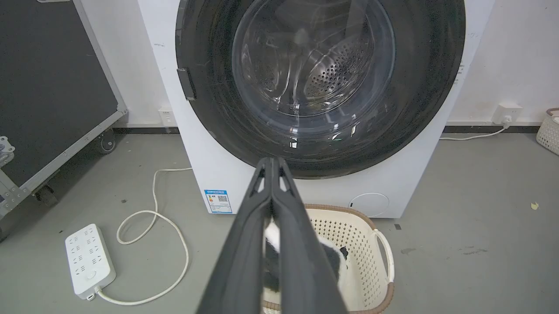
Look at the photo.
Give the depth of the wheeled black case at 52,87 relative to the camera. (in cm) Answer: About 75.5 centimeters
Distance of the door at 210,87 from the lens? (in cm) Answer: About 42.5 centimeters
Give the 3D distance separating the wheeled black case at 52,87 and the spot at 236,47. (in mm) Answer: About 844 millimeters
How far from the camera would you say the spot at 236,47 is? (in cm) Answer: About 41.0 centimeters
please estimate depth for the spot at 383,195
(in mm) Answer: About 598 millimeters
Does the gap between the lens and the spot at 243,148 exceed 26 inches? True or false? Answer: False
